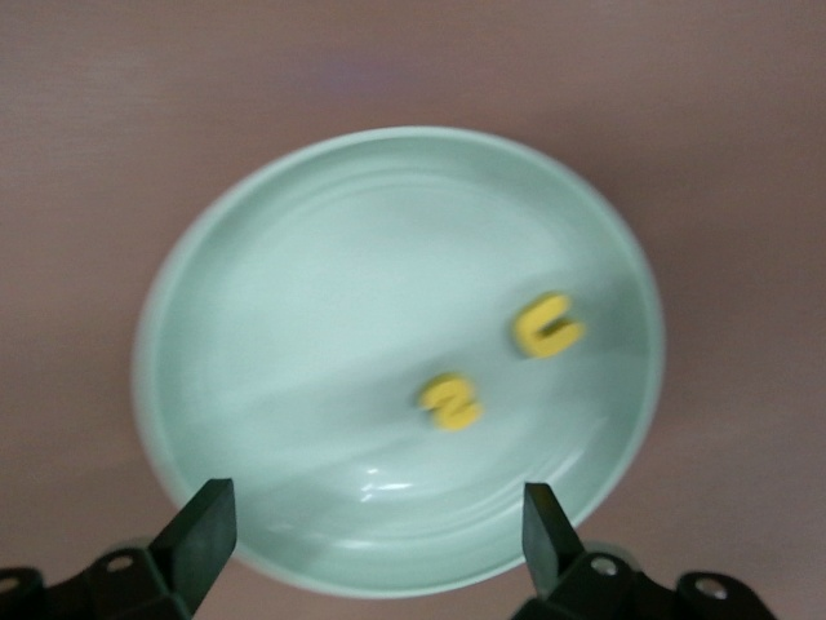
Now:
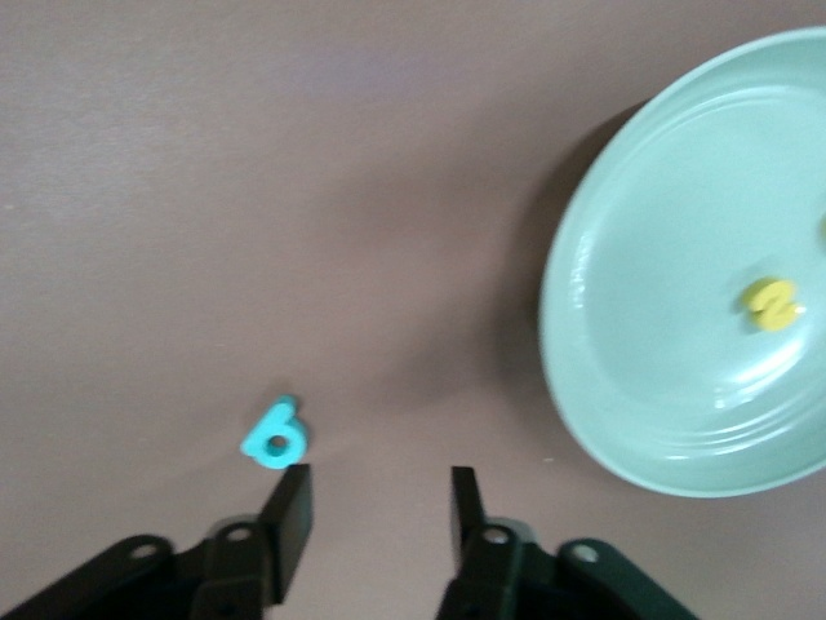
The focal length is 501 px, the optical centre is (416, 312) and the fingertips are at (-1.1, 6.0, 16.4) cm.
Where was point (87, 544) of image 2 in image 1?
out of view
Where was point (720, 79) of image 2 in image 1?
[366, 163]
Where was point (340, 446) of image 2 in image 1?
out of view
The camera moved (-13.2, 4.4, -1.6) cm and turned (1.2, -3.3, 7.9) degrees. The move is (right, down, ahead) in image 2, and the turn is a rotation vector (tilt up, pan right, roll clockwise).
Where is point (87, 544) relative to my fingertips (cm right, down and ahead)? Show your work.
Same point in image 1: out of view, so can't triangulate
Depth ~ 23.7 cm
Right of the camera ~ -15.8 cm
Down from the camera ~ 11.1 cm
Offset = (right, down, depth) - fingertips = (-15.8, 11.1, 23.7) - (-1.1, 6.0, 16.4) = (-14.7, 5.1, 7.3) cm
Between the fingers? no
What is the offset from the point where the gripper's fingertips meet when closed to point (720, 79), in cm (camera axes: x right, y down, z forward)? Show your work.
Same point in image 1: (366, 163)
Lens distortion: small
Without the rotation = (366, 163) rotated by (-1.2, 3.3, -7.9) degrees = (376, 181)
Shift in x = 376 - 720 = -344 px
Pixels from centre = 376 - 416 = -40 px
Depth = (focal length * move right - pixels from centre * move ahead) / shift = (501 * (-13.2) - (-40) * (-1.6)) / (-344) = (-6613.2 - 64) / (-344) = -6677.2 / (-344) = 19.4 cm
Right of the camera ~ 12.0 cm
Down from the camera ~ -9.1 cm
Offset = (right, down, depth) - fingertips = (12.0, -9.1, 19.4) - (-1.1, 6.0, 16.4) = (13.1, -15.1, 3.0) cm
Between the fingers? no
